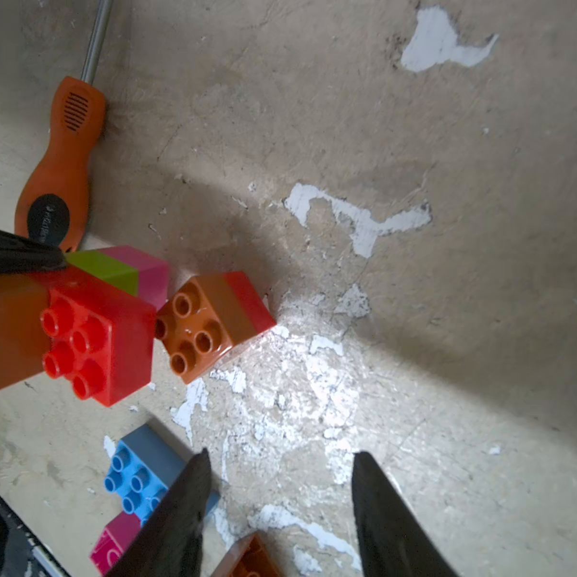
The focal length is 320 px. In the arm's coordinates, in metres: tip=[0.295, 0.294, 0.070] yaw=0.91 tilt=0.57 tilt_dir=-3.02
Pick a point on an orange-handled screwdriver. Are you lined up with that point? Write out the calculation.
Orange-handled screwdriver: at (57, 189)
Going straight down, the gripper lands at: (334, 394)
Error right in the image ≈ -0.152 m
Error up in the image ≈ 0.095 m
Image right, in the arm's axes = (cos(yaw), sin(yaw)) = (cos(0.91), sin(0.91)) = (0.614, 0.790)
Image up, in the arm's axes = (-sin(yaw), cos(yaw)) = (-0.790, 0.614)
Move = error right · image right + error up · image up = -0.152 · (0.614, 0.790) + 0.095 · (-0.790, 0.614) = (-0.168, -0.062) m
Goal = tip + move = (0.295, 0.294) + (-0.168, -0.062) = (0.127, 0.232) m
Length of the move = √((-0.168)² + (-0.062)²) = 0.179 m
Lined up (within 0.02 m)? 0.179 ≥ 0.02, so no
